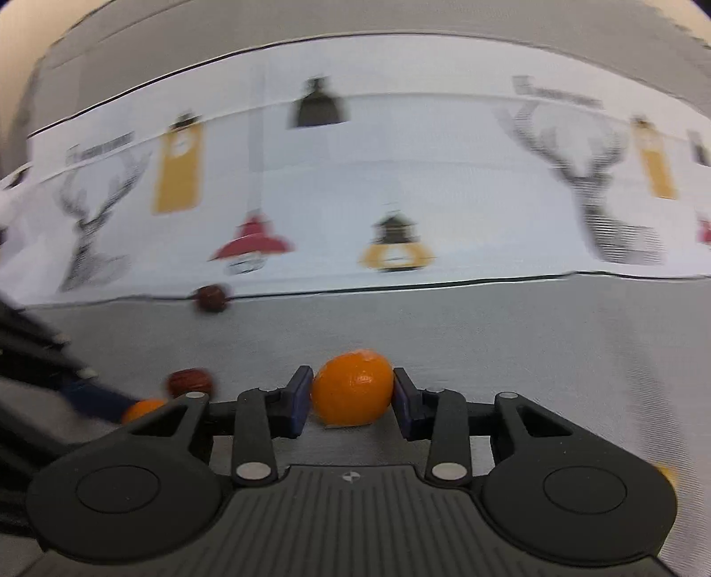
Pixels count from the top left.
Question: How much more distant from the viewpoint is the spot at pixel (385, 148) than the spot at pixel (565, 466)? (in cm)
Answer: 25.5 cm

Question: Say which is nearer to the lens: the spot at pixel (416, 341) or the spot at pixel (285, 411).
Answer: The spot at pixel (285, 411)

Question: Give me the range from the camera to the spot at pixel (309, 240). (in cm)
Answer: 30.0 cm

Question: What is the distance between the spot at pixel (93, 266) and the spot at pixel (565, 466), measured point to point? (in cm)
Answer: 44.6 cm

Question: Measure how far the spot at pixel (416, 341) and the spot at pixel (291, 160) are from each other. (in cm)
Answer: 22.4 cm

Question: Depth estimate for the spot at pixel (93, 266), please. (in cm)
Answer: 30.9 cm

Question: What distance separates the spot at pixel (285, 411) from the spot at pixel (385, 148)? (in cm)
Answer: 28.4 cm

